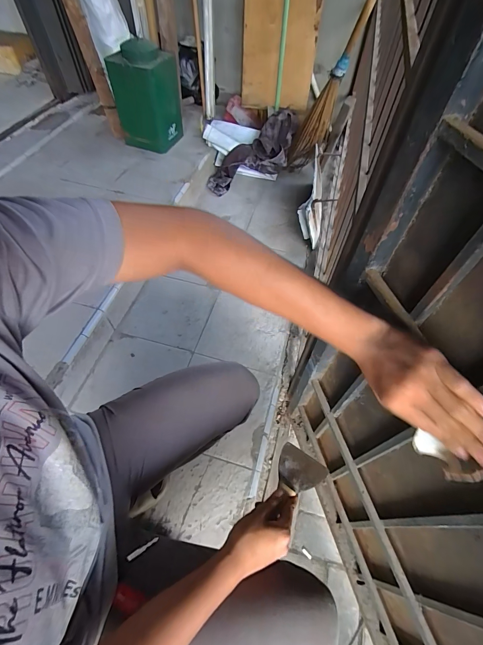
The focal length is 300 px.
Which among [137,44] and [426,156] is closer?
[426,156]

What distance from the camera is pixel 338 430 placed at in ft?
2.280

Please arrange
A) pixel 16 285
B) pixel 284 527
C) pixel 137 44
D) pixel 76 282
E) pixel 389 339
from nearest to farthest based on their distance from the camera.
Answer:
1. pixel 16 285
2. pixel 76 282
3. pixel 389 339
4. pixel 284 527
5. pixel 137 44

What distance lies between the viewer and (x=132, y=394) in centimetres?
62.4

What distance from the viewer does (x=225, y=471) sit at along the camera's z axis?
2.779 feet

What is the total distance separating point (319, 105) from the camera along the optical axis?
1329mm

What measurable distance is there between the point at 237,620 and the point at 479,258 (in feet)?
1.776

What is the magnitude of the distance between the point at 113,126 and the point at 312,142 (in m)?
0.970

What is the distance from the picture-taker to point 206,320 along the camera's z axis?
43.22 inches

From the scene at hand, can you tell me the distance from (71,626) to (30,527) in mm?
258

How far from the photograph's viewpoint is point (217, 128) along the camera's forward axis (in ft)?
4.959

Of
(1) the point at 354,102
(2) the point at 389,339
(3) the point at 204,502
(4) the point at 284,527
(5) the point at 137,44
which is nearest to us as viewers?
(2) the point at 389,339

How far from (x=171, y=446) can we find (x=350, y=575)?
2.079 ft

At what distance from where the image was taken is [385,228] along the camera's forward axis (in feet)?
1.246

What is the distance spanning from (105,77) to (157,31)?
0.345 m

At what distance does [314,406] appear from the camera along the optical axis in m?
0.865

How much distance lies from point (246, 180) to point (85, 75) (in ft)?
3.022

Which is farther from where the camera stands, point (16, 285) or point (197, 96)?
point (197, 96)

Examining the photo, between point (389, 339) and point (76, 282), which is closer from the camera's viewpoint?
point (76, 282)

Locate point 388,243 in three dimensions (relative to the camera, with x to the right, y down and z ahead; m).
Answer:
(0.197, -0.106, 0.404)

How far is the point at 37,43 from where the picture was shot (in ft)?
4.794

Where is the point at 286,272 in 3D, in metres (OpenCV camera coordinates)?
(0.054, -0.061, 0.365)

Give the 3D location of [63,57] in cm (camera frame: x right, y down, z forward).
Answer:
(-83.8, -125.1, 143.0)
